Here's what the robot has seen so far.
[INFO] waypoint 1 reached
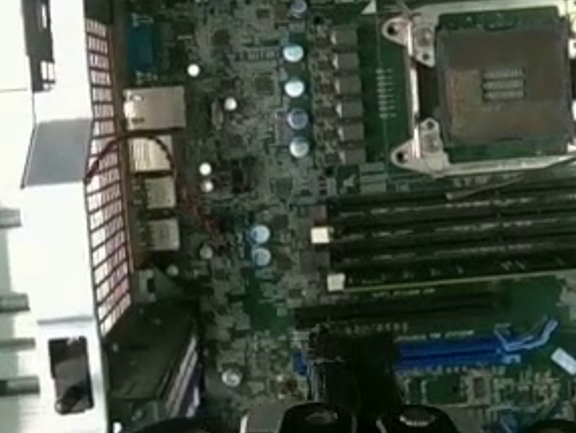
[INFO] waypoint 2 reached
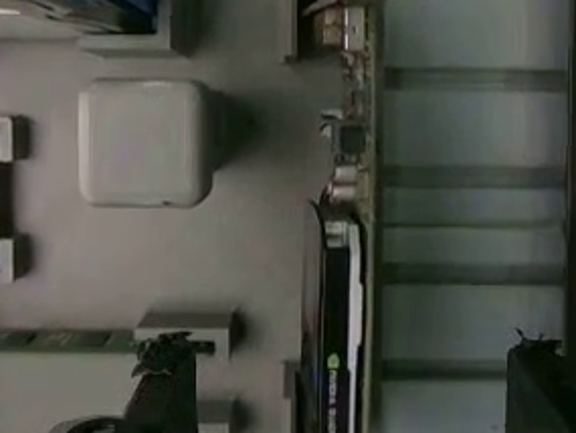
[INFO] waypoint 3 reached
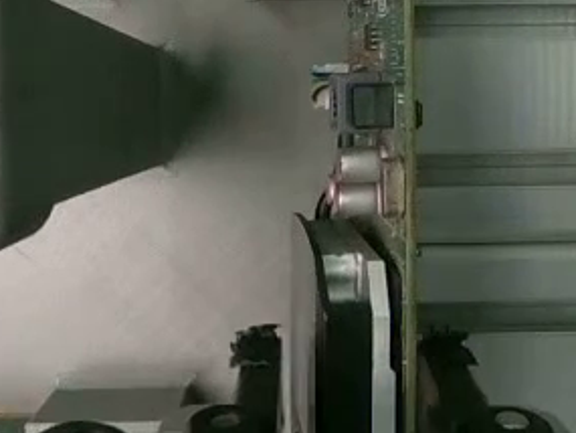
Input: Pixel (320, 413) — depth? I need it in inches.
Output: The distance between the lens and pixel (320, 413) is 5.4 inches.
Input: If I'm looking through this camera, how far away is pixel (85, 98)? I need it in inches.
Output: From where the picture was taken, pixel (85, 98) is about 4.1 inches away.
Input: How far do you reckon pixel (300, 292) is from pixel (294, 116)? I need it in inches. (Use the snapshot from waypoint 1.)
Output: Taking depth into account, pixel (300, 292) and pixel (294, 116) are 3.1 inches apart.
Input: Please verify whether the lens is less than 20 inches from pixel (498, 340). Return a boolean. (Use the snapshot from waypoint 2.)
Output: True
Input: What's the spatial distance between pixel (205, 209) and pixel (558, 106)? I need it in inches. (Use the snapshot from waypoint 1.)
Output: The 3D distance between pixel (205, 209) and pixel (558, 106) comes to 6.4 inches.
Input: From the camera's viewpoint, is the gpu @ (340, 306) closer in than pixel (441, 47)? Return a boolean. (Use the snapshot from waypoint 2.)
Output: True
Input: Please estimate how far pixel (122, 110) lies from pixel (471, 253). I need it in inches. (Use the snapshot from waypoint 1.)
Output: The distance separating pixel (122, 110) and pixel (471, 253) is roughly 6.4 inches.
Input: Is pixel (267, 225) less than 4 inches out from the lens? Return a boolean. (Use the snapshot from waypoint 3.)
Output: False
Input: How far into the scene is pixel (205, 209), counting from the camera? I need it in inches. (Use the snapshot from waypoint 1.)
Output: The distance from the camera to pixel (205, 209) is 13.9 inches.
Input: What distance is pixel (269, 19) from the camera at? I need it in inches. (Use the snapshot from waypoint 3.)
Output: Measured from the camera, pixel (269, 19) is 8.1 inches away.
